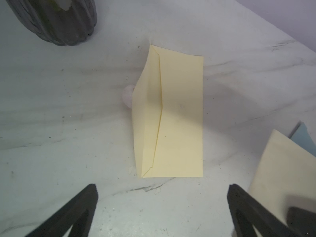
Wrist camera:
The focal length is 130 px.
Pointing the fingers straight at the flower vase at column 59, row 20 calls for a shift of 13 centimeters left and 11 centimeters up.
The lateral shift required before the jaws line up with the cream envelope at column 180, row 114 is 3 centimeters right.
